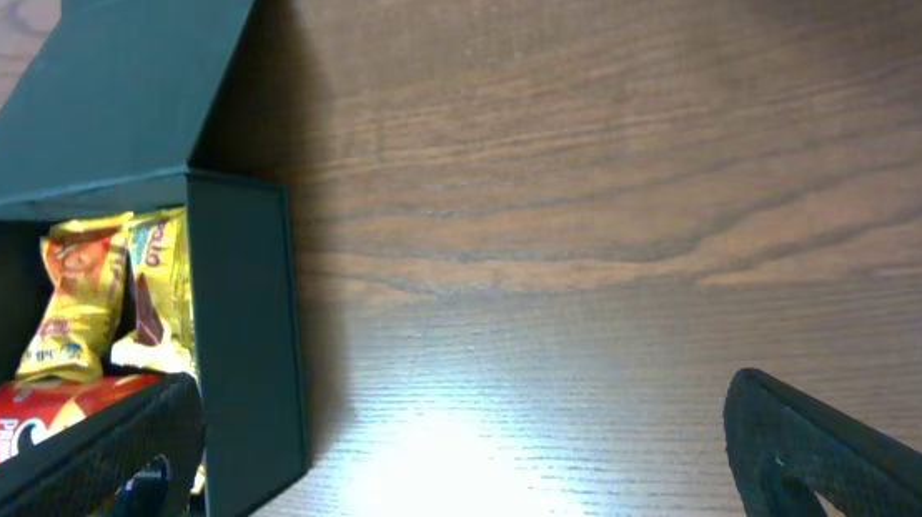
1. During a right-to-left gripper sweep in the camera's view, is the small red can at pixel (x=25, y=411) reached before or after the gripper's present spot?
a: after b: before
a
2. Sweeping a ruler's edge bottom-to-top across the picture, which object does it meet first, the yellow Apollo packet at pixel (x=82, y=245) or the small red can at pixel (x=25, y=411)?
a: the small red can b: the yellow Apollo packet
a
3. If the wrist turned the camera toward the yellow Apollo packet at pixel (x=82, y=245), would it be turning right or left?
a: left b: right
a
